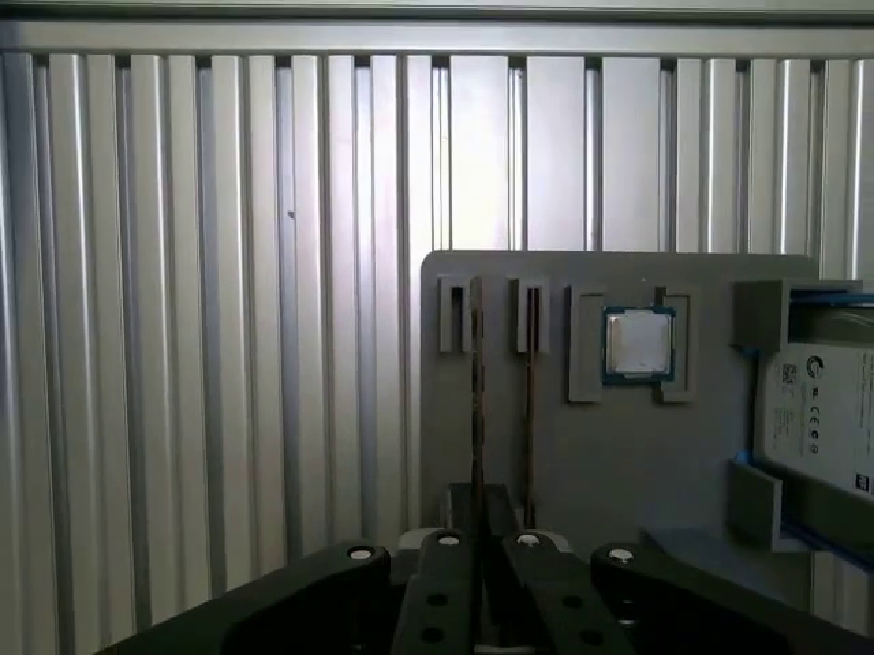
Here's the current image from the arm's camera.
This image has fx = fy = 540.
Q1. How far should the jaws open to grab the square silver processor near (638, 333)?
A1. 3.2 centimetres

